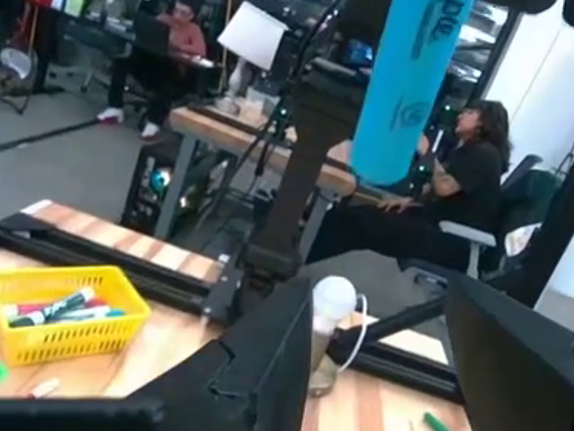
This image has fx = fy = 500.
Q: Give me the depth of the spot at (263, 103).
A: 252.6 cm or so.
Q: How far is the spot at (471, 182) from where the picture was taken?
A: The spot at (471, 182) sits about 224.9 cm away.
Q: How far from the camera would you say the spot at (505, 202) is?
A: It's about 227.9 cm away.
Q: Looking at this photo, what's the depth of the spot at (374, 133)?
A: It's roughly 12.5 cm from the lens.
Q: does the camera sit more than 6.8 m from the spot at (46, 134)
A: No
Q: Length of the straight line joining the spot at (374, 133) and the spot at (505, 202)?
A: Somewhere around 238.4 cm.
